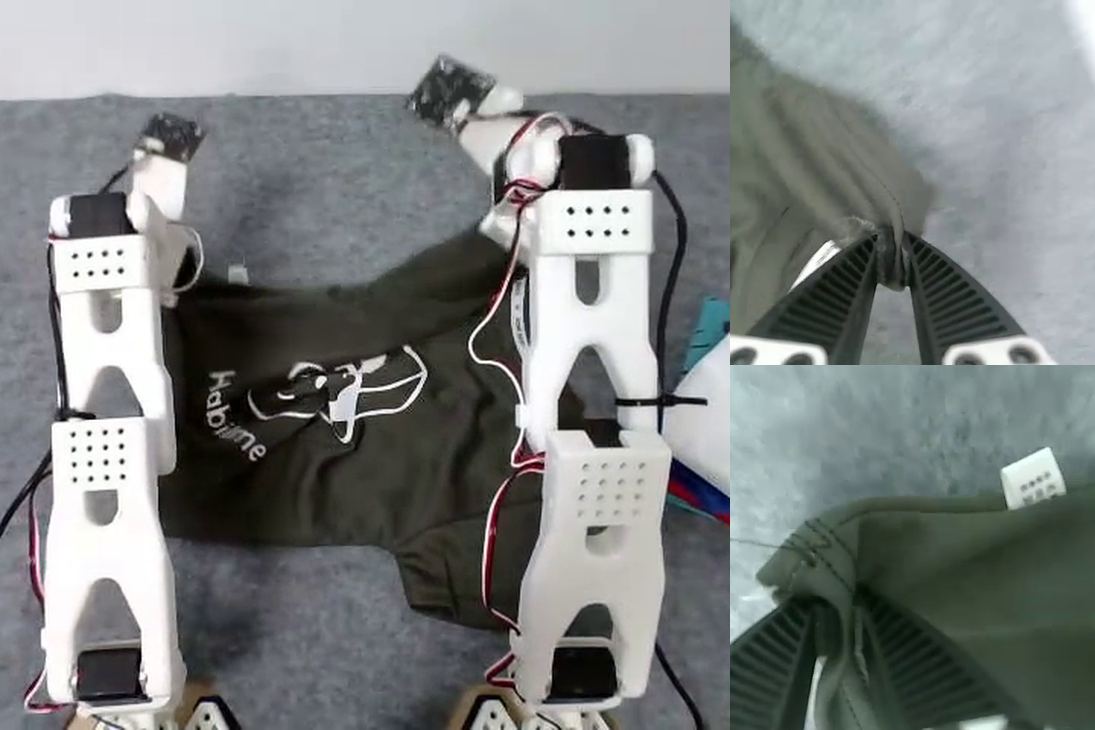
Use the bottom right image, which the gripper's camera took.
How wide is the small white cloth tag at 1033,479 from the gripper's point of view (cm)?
Approximately 1.7 cm.

